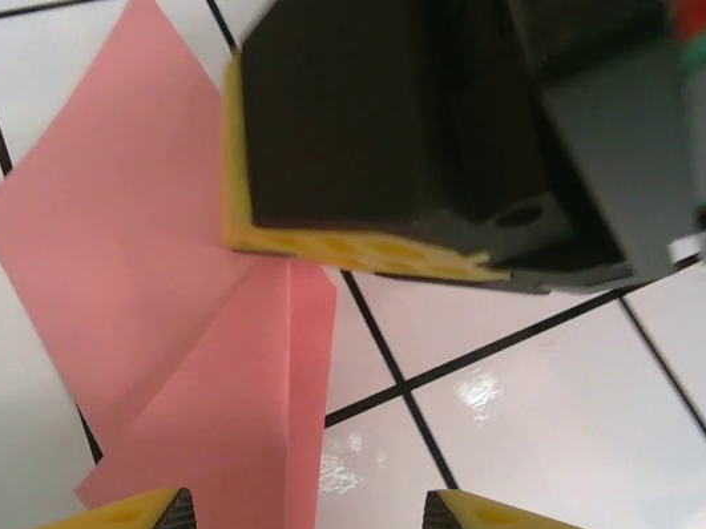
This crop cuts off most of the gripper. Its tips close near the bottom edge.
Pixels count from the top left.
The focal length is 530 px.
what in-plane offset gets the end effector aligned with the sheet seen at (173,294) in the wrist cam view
4.6 centimeters to the left, 0.0 centimeters up
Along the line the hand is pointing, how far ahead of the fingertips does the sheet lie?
9.8 centimeters
